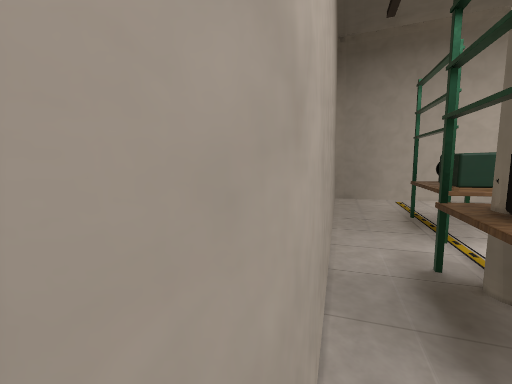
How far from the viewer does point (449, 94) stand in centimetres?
218.2

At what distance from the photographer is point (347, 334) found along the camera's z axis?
1.58 m

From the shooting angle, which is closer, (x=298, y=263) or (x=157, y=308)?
(x=157, y=308)

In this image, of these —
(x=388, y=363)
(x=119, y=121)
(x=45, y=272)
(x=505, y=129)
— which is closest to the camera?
(x=45, y=272)

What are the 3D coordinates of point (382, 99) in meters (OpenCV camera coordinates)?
(3.471, -2.538, 6.427)

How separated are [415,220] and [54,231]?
5.34 metres

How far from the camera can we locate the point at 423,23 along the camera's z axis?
19.422 ft

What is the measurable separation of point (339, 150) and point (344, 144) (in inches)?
8.52

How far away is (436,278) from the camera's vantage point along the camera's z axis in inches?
89.97

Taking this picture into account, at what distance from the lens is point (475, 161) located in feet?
10.82

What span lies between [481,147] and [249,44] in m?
8.02

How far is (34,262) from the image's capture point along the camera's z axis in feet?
0.24

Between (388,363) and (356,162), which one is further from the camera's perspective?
(356,162)

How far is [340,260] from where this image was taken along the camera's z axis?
2750 millimetres

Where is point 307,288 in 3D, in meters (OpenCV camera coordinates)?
(0.166, 0.311, 0.754)

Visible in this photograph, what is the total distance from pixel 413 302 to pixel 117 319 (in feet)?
7.93

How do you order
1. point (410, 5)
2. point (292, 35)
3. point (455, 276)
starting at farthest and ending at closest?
1. point (410, 5)
2. point (455, 276)
3. point (292, 35)

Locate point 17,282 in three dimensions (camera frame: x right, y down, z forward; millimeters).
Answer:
(-69, 26, 68)

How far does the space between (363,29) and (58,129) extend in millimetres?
7964

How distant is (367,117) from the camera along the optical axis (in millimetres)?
6603

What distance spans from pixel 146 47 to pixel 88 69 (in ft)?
0.12

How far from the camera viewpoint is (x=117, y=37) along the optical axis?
97mm
